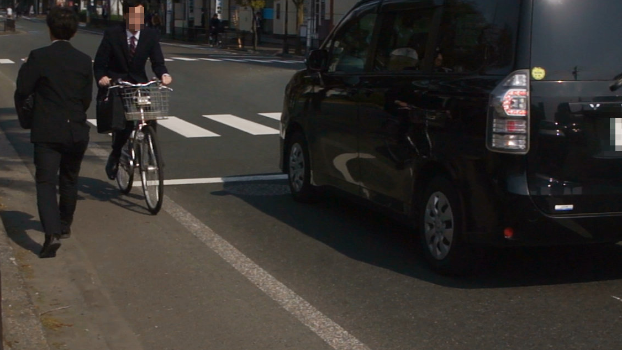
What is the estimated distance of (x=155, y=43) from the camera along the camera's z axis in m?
8.97

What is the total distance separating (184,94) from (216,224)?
42.7 ft

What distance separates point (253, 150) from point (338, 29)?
453cm

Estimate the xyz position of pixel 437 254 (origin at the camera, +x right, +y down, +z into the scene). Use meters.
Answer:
(0.85, 0.53, 6.79)

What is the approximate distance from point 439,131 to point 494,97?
0.60m

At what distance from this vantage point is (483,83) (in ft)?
20.4

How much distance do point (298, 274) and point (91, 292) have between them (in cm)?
142

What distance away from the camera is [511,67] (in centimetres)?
607

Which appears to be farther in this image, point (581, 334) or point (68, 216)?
point (68, 216)

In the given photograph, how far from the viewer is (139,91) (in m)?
8.58

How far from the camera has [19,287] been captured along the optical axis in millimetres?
6133

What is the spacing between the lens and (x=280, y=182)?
10.6 metres

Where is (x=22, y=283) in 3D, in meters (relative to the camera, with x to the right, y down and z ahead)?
(-1.83, 0.69, 6.24)

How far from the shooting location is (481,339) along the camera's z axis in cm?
556

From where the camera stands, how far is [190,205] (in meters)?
9.27

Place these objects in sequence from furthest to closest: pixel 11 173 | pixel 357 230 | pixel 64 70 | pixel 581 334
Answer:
pixel 11 173
pixel 357 230
pixel 64 70
pixel 581 334

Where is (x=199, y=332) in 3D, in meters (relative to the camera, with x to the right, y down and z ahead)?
(-0.64, 0.90, 5.66)

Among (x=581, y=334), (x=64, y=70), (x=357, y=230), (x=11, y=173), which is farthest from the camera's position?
(x=11, y=173)

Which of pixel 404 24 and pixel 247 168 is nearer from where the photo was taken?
pixel 404 24

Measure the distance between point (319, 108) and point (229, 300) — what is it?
2742 mm

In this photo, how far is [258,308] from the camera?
20.1 feet

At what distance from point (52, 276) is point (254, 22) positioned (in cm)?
4183
